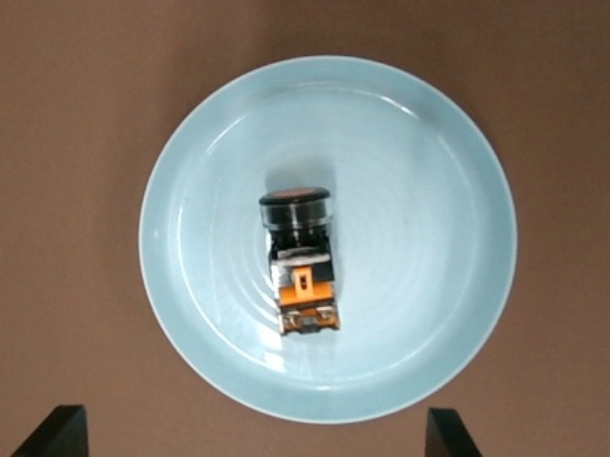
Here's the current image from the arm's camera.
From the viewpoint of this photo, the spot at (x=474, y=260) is 29.4 cm away.
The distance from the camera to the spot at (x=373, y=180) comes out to 29.1 cm.
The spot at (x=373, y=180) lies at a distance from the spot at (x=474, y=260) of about 6.6 cm.
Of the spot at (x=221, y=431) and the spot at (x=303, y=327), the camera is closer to the spot at (x=303, y=327).
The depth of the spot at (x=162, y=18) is 28.3 cm.
